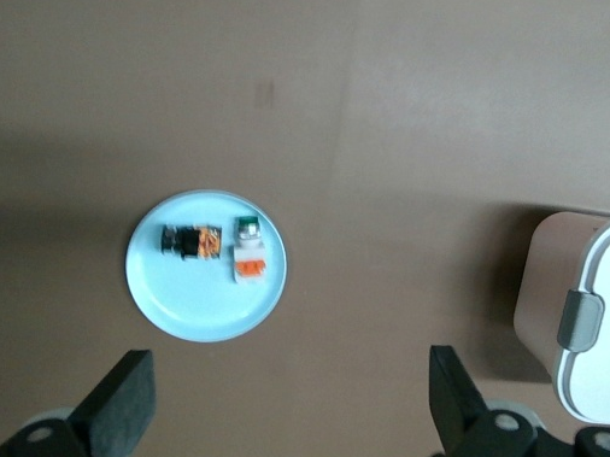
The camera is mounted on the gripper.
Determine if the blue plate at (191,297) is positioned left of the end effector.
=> Yes.
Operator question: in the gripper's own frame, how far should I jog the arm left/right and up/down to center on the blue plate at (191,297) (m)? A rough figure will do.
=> left 0.15 / down 0.11
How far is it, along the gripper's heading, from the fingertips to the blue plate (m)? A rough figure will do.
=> 0.39
